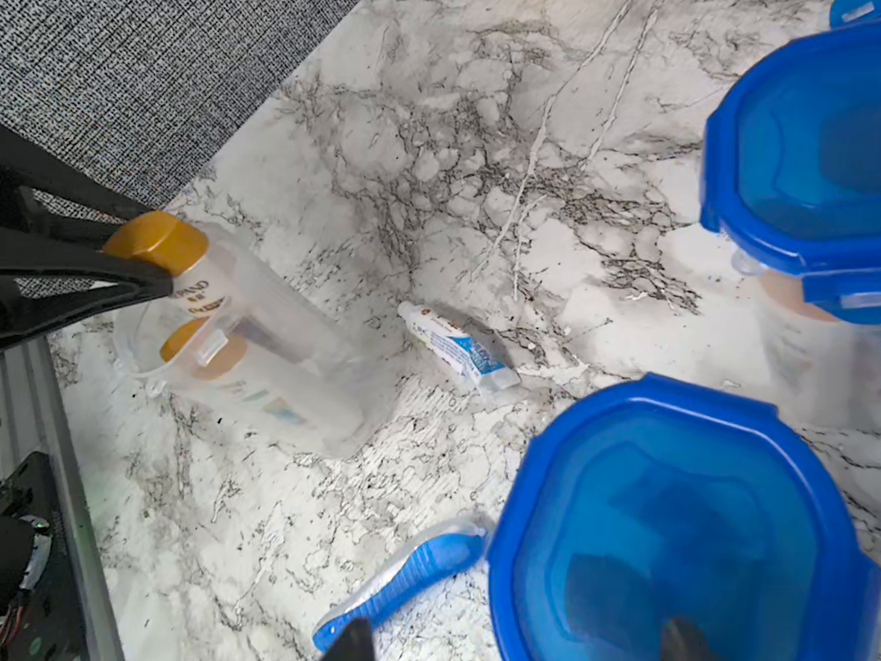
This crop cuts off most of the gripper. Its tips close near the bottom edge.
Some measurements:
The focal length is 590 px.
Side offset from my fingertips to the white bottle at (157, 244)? About 6.3 inches left, I think.
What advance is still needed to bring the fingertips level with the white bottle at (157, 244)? 7.0 inches or so.
